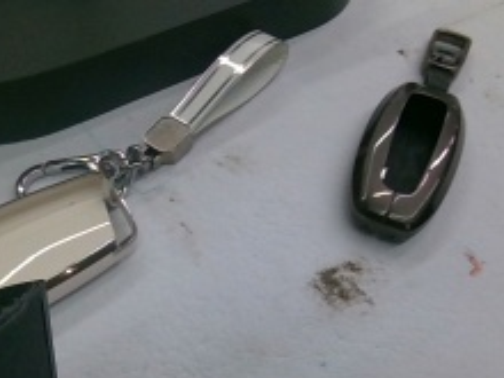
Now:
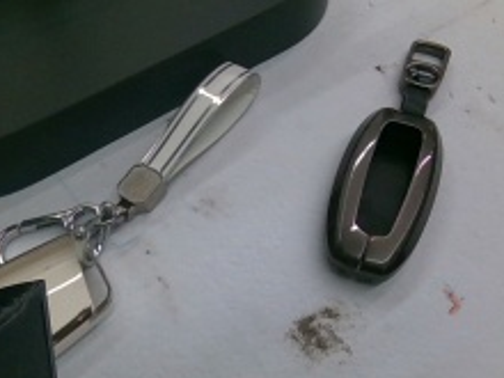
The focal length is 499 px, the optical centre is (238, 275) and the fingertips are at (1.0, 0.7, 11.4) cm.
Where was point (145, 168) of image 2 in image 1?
[172, 120]
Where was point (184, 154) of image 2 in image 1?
[211, 112]
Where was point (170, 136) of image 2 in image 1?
[199, 93]
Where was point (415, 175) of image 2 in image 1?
[438, 144]
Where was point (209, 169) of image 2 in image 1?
[235, 129]
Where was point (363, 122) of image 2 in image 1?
[386, 95]
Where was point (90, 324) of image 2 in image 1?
[113, 258]
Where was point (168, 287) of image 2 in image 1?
[191, 233]
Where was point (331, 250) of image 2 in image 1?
[355, 208]
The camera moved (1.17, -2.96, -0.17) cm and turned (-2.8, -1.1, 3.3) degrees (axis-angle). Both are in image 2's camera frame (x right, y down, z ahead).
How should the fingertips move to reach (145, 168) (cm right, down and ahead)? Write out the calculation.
In image 1: (172, 120)
Lens distortion: small
With the camera's turn undone = (172, 120) rotated by (2.8, 1.1, -3.3) degrees = (171, 97)
Shift in y = 97 − 168 = -71 px
Pixels from centre = 97 − 275 = -178 px
Depth = (focal length × move down − pixels from centre × move ahead) / shift = (499 × (-2.96) − (-178) × (-0.17)) / (-71) = (-1477.04 − 30.26) / (-71) = -1507.3 / (-71) = 21.2 cm
Right of the camera = (x − centre x) × depth / focal length = (145 − 238) × 21.2 / 499 = -4.0 cm
Down from the camera = (y − centre y) × depth / focal length = (168 − 275) × 21.2 / 499 = -4.5 cm
From the fingertips = (right, down, depth) − fingertips = (-4.0, -4.5, 21.2) − (1.0, 0.7, 11.4) = (-5.0, -5.2, 9.8) cm
Between the fingers? no
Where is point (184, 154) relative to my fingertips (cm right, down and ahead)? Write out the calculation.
In image 1: (211, 112)
Lens distortion: small
With the camera's turn undone = (211, 112) rotated by (2.8, 1.1, -3.3) degrees = (210, 86)
Shift in y = 86 − 154 = -68 px
Pixels from centre = 86 − 275 = -189 px
Depth = (focal length × move down − pixels from centre × move ahead) / shift = (499 × (-2.96) − (-189) × (-0.17)) / (-68) = (-1477.04 − 32.13) / (-68) = -1509.17 / (-68) = 22.2 cm
Right of the camera = (x − centre x) × depth / focal length = (184 − 238) × 22.2 / 499 = -2.4 cm
Down from the camera = (y − centre y) × depth / focal length = (154 − 275) × 22.2 / 499 = -5.4 cm
From the fingertips = (right, down, depth) − fingertips = (-2.4, -5.4, 22.2) − (1.0, 0.7, 11.4) = (-3.4, -6.1, 10.8) cm
Between the fingers? no
